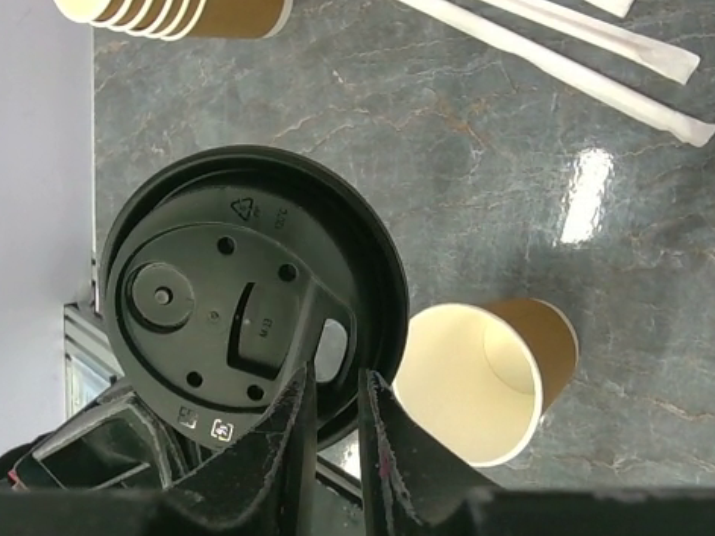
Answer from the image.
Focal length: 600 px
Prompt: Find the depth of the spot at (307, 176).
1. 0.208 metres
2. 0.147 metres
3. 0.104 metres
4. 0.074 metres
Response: 2.

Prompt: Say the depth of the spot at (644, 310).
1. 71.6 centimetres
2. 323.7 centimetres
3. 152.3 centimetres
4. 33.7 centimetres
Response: 4.

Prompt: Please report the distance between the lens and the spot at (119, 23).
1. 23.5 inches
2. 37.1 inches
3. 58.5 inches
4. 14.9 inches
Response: 4.

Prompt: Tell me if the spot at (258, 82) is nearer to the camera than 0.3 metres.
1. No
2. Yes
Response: 1.

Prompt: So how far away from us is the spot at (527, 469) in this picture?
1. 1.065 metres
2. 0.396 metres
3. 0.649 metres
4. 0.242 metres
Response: 2.

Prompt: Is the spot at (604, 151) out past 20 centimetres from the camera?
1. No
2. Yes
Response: 2.

